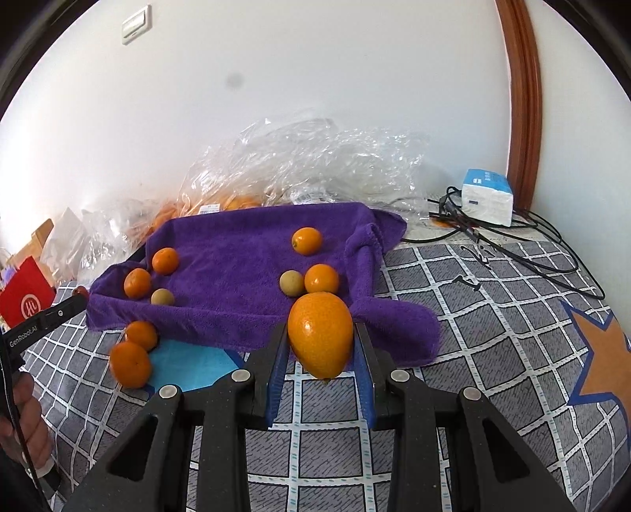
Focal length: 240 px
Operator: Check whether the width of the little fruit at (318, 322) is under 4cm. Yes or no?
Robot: yes
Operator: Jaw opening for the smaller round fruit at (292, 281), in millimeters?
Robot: About 23mm, judging by the image.
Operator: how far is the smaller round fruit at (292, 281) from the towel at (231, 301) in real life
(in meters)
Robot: About 0.069m, straight-line.
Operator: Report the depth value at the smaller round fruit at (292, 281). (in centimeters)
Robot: I'd say 21.7cm.
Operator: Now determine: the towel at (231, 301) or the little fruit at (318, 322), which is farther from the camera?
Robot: The towel is farther.
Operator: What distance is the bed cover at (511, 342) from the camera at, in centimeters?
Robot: It's about 13.9cm away.
